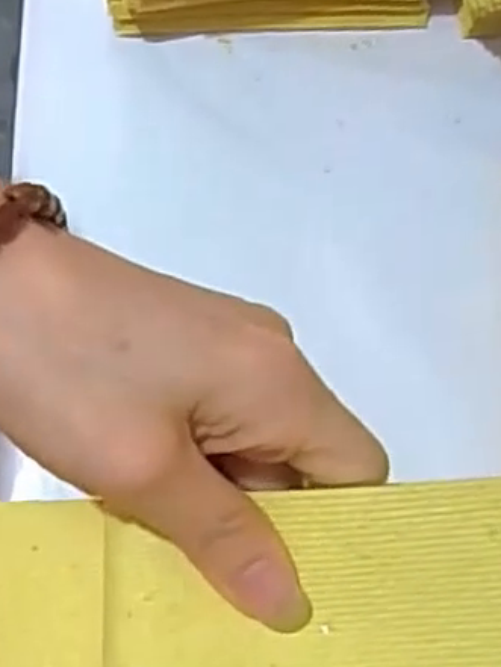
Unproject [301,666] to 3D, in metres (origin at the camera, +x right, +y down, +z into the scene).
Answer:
(0.012, 0.079, 0.231)

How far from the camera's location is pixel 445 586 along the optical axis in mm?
228

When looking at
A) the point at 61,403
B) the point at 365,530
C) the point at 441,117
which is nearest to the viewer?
the point at 61,403

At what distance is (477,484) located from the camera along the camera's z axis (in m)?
0.224

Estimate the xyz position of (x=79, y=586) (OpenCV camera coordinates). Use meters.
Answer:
(-0.044, 0.065, 0.250)

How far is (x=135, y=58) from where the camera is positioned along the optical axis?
500 mm

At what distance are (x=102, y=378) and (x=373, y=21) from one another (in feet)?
1.165

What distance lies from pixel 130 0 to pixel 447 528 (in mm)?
339

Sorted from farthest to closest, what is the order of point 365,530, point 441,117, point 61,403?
point 441,117 > point 365,530 > point 61,403

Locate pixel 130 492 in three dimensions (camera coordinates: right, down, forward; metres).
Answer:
(-0.026, 0.034, 0.208)

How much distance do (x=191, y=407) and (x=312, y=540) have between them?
4.9 centimetres

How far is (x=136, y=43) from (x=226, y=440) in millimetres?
332

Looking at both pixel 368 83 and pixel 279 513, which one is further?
pixel 368 83

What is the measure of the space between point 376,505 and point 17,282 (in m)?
0.098

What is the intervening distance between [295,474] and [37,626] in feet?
0.256

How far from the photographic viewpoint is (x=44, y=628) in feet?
0.812

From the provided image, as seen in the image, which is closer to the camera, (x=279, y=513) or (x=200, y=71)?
(x=279, y=513)

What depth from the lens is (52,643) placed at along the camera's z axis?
246 mm

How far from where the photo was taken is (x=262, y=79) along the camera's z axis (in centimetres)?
48.7

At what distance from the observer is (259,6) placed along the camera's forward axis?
1.593ft

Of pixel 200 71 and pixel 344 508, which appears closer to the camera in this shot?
pixel 344 508

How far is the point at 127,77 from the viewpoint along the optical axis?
1.627ft

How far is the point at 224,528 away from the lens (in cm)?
22.2
